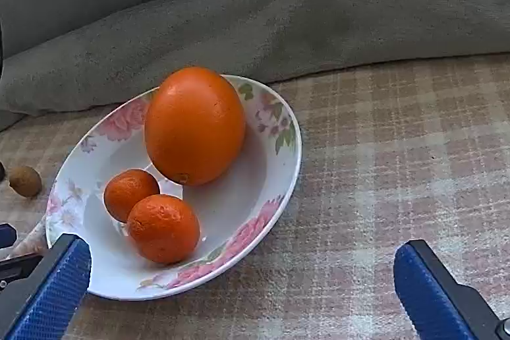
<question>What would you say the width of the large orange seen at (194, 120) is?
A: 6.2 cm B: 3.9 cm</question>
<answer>A</answer>
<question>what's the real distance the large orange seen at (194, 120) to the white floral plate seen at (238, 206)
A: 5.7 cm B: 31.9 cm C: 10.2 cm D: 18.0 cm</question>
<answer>A</answer>
